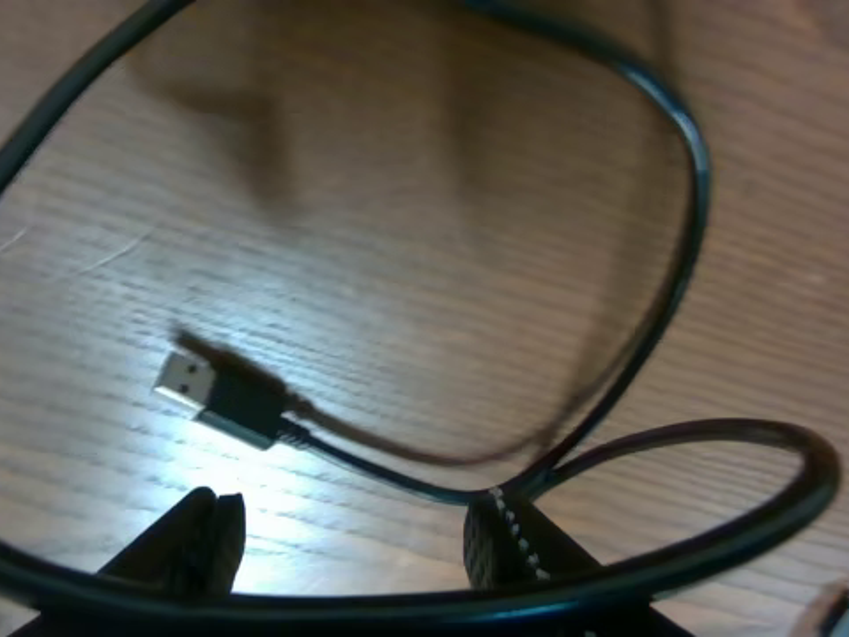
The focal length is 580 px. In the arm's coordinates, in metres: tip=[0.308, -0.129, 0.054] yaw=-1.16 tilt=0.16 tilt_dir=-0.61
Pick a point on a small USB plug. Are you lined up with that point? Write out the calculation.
Small USB plug: at (236, 397)
Where the gripper would land: (320, 358)
Gap right in the image ≈ -0.022 m
Gap up in the image ≈ -0.007 m
Image right, in the arm's axes = (cos(yaw), sin(yaw)) = (cos(-1.16), sin(-1.16)) = (0.399, -0.917)
Image up, in the arm's axes = (-sin(yaw), cos(yaw)) = (0.917, 0.399)
Move = gap right * image right + gap up * image up = -0.022 * (0.399, -0.917) + (-0.007) * (0.917, 0.399) = (-0.015, 0.017) m
Goal = tip + move = (0.308, -0.129) + (-0.015, 0.017) = (0.293, -0.112) m
Distance to move = sqrt((-0.015)^2 + 0.017^2) = 0.023 m
Lined up (within 0.02 m)? 0.023 >= 0.02, so no
